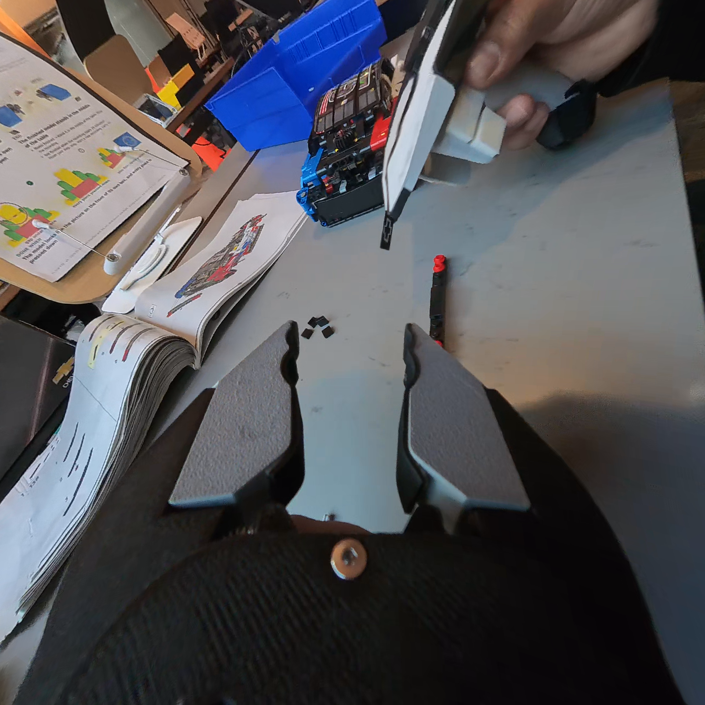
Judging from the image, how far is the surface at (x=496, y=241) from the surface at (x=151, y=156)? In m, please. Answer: 0.551 m
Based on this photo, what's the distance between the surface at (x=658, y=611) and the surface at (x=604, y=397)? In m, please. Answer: 0.074 m
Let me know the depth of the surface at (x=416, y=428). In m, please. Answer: 0.079 m
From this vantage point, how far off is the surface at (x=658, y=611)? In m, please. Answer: 0.095 m
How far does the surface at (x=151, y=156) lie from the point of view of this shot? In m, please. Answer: 0.472 m
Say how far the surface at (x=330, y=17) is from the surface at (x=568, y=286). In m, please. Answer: 0.656 m
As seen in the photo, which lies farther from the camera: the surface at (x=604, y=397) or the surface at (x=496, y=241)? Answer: the surface at (x=496, y=241)
